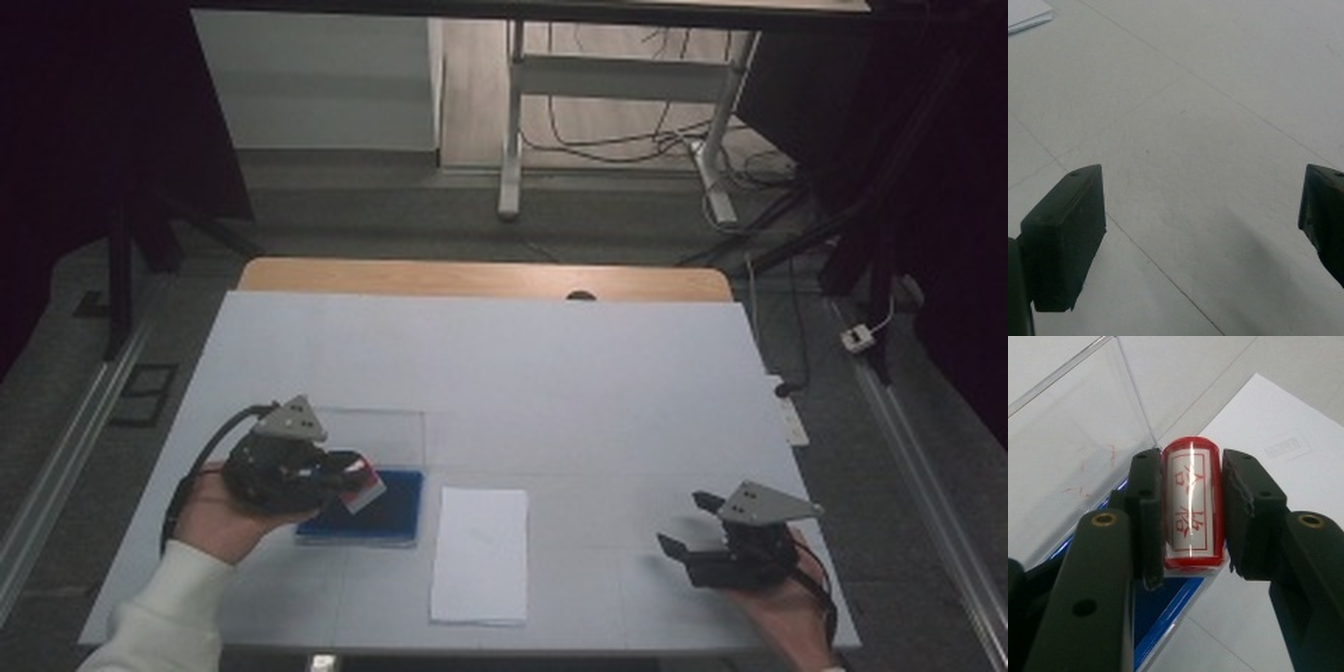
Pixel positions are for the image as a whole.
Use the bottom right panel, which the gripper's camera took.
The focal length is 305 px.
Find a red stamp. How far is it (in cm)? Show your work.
Position in the image: (1193, 504)
Endpoints: (1191, 437), (1194, 566)
Size in pixels = √((1194 − 1191)² + (566 − 437)²) = 129 px
Physical size ≈ 4.5 cm
Distance = focal length × physical size / size in pixels = 305 × 4.5 / 129 = 10.6 cm
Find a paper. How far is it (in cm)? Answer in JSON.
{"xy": [1307, 455], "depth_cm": 24.4}
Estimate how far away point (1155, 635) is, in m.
0.18
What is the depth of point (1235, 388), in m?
0.27
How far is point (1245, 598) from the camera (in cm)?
20.2
